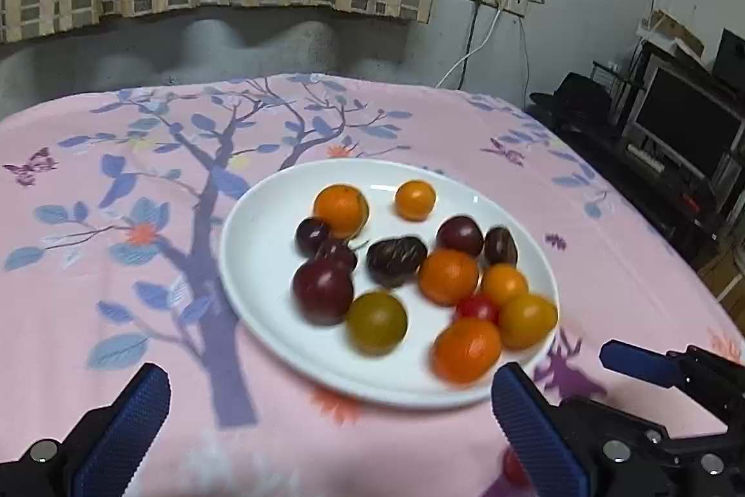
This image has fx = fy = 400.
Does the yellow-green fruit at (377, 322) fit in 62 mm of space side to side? Yes.
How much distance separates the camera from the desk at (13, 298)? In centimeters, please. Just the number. 22.5
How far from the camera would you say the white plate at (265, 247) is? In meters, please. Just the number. 0.298
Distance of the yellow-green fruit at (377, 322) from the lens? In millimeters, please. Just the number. 225
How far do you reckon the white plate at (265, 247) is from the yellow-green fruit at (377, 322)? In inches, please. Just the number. 4.5
